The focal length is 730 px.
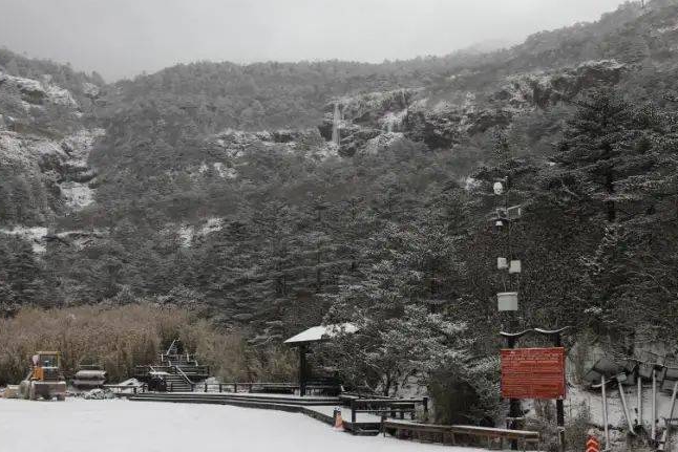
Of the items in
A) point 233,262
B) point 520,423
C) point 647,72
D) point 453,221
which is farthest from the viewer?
point 647,72

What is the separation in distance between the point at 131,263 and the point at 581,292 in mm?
34675

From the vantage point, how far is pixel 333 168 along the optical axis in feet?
226

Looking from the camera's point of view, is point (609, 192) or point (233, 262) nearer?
point (609, 192)

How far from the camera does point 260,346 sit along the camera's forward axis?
2983 cm

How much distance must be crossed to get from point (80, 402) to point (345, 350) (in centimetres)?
965

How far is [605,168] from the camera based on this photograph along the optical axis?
23898mm

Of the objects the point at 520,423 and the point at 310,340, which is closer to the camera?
the point at 520,423

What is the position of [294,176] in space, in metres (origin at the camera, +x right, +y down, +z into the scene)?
(-4.26, -4.67, 69.14)

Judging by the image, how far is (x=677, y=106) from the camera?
88.6 ft

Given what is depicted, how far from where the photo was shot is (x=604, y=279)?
19168 mm

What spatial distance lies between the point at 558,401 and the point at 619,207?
44.7ft

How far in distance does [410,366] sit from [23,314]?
24.2 m

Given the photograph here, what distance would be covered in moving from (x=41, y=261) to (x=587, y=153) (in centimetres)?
4176

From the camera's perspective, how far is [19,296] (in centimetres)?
3820

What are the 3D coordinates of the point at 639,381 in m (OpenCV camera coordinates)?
(5.88, 3.04, 15.25)

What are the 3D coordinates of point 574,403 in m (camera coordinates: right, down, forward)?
(4.97, 3.76, 16.37)

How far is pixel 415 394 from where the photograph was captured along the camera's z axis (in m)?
20.7

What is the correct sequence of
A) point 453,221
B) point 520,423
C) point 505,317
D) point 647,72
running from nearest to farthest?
point 520,423, point 505,317, point 453,221, point 647,72

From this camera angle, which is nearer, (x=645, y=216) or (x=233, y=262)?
(x=645, y=216)

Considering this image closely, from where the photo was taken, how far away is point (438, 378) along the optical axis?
1550 cm

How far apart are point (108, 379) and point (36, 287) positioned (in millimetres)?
12206

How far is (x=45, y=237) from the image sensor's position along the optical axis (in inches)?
2659
